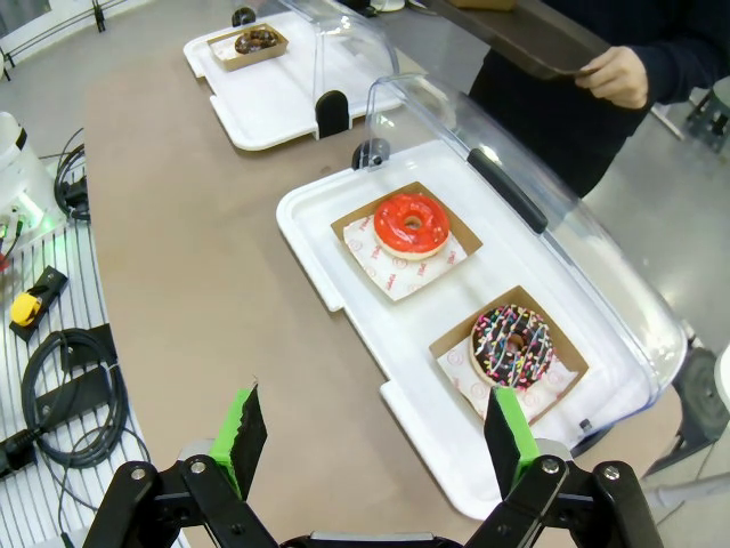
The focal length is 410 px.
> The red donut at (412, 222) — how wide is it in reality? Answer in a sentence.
The true width of the red donut at (412, 222) is 91 millimeters.
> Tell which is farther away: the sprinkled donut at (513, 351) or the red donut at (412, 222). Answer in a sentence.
Of the sprinkled donut at (513, 351) and the red donut at (412, 222), the more distant from the viewpoint is the red donut.
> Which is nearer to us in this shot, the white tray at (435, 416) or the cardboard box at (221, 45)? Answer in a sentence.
Of the white tray at (435, 416) and the cardboard box at (221, 45), nearest the camera position is the white tray.
